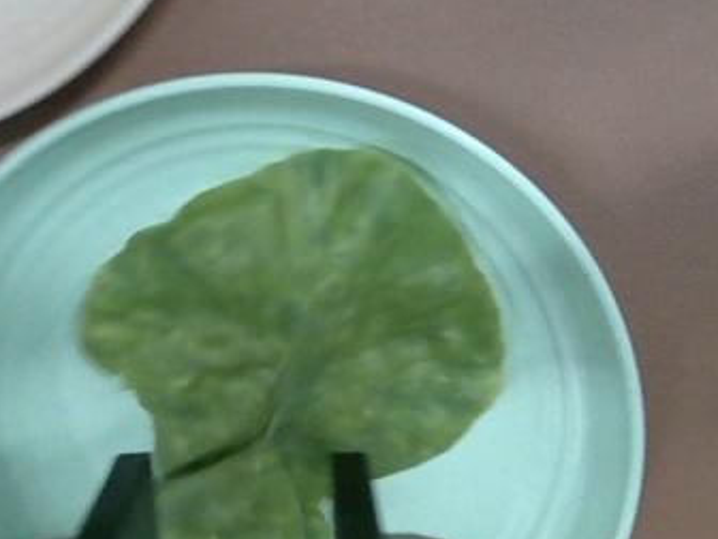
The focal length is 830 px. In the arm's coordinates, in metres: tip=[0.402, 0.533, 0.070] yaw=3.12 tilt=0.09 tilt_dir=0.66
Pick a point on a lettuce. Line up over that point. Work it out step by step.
Lettuce: pixel (291, 349)
Going straight down, the gripper lands at: (265, 388)
Error right in the image ≈ 0.007 m
Error up in the image ≈ 0.010 m
Image right, in the arm's axes = (cos(yaw), sin(yaw)) = (cos(3.12), sin(3.12)) = (-1.000, 0.022)
Image up, in the arm's axes = (-sin(yaw), cos(yaw)) = (-0.022, -1.000)
Move = error right × image right + error up × image up = 0.007 × (-1.000, 0.022) + 0.010 × (-0.022, -1.000) = (-0.007, -0.010) m
Goal = tip + move = (0.402, 0.533) + (-0.007, -0.010) = (0.395, 0.523) m
Length of the move = √((-0.007)² + (-0.010)²) = 0.012 m
Lined up before moving (within 0.02 m)? 0.012 < 0.02, so yes
